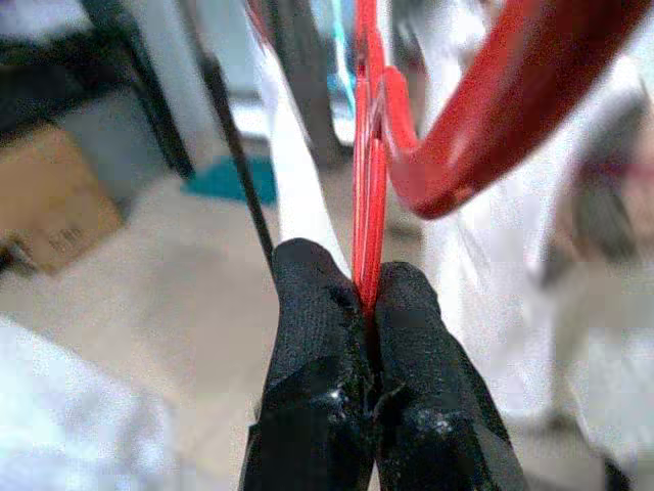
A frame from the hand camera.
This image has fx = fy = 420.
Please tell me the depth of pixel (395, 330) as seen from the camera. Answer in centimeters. 7
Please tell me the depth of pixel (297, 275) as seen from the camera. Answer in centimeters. 8
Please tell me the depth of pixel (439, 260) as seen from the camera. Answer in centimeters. 60
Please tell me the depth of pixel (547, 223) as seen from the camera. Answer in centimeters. 37
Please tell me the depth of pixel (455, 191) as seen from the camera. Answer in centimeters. 7
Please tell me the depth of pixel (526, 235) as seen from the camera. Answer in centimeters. 41
